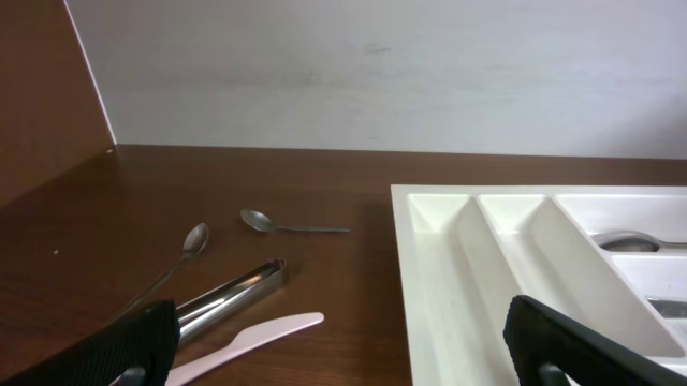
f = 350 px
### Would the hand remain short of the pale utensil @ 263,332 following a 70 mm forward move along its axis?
yes

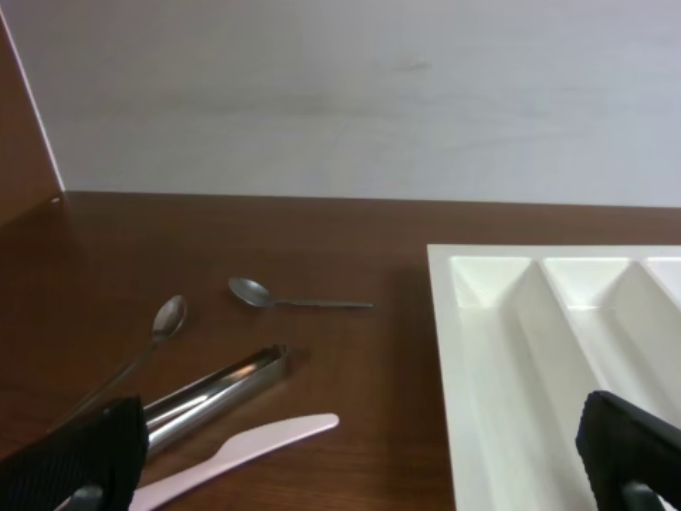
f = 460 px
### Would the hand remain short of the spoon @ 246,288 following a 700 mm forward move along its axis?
no

